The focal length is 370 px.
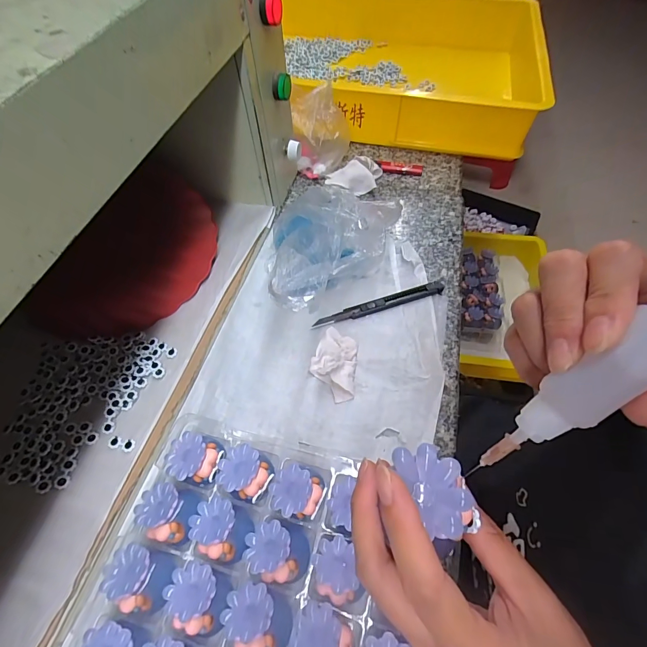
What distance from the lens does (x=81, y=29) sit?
21.0 centimetres

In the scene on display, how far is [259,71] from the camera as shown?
405 millimetres

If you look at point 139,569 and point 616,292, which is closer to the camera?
point 616,292

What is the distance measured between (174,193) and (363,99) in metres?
0.371

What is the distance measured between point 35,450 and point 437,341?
1.386 ft

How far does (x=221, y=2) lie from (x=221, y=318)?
0.296m

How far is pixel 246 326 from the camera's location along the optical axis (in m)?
0.432

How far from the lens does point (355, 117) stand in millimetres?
641

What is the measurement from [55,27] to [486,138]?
2.010 ft

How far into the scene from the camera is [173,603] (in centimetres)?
25.9

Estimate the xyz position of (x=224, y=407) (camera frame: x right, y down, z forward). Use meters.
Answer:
(-0.102, 0.087, 0.380)

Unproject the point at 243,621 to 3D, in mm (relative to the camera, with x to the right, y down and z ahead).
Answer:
(-55, 205, 252)

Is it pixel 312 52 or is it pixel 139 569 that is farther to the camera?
pixel 312 52

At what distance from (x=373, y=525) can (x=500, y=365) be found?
2.592 ft

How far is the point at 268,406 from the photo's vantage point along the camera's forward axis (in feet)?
1.228

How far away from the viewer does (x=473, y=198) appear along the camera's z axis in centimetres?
187.3

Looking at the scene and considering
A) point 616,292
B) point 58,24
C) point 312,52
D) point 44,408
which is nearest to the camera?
point 616,292

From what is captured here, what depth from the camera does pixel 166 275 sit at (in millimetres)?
416

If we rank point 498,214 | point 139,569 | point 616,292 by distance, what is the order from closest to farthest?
point 616,292, point 139,569, point 498,214

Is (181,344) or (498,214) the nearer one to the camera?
(181,344)

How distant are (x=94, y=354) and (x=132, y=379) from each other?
63 mm

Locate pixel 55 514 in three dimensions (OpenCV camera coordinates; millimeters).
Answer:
(-235, 168, 322)

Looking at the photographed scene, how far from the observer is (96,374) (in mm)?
389
